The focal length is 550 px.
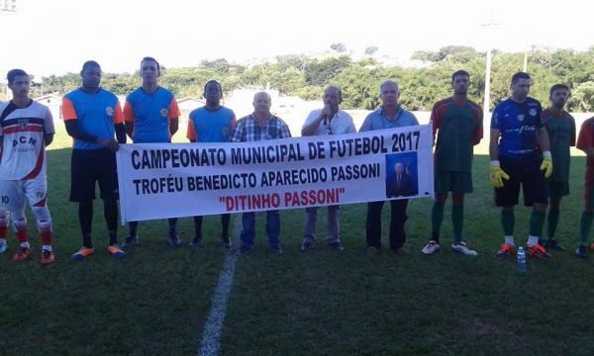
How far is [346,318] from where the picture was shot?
4.48m

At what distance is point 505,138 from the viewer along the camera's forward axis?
614cm

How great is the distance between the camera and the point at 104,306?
4723 millimetres

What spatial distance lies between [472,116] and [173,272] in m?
3.68

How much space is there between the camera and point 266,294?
5039 mm

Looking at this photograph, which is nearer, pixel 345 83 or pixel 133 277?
pixel 133 277

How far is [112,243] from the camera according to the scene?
6.31 meters

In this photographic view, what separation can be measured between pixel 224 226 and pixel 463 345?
11.5 feet

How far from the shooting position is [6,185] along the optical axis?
579 centimetres

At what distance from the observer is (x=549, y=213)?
6.82m

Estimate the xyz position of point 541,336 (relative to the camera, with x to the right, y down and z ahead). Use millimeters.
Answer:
(1842, 1199, 4164)

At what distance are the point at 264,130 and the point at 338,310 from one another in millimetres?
2398

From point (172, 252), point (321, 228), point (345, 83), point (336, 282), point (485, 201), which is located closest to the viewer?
point (336, 282)

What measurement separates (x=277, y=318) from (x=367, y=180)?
2.34 meters

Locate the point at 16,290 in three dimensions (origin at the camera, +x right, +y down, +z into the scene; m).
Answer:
(-2.59, 1.04, 5.09)

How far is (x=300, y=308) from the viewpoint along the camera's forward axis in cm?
471

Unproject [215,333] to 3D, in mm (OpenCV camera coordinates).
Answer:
(-618, 1180, 4176)

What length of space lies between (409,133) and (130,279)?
336cm

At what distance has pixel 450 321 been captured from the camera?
4426 millimetres

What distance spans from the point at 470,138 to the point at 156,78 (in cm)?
368

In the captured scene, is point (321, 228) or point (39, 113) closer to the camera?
point (39, 113)

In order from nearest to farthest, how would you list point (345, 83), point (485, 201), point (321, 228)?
1. point (321, 228)
2. point (485, 201)
3. point (345, 83)

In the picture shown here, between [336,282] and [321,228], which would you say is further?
[321,228]
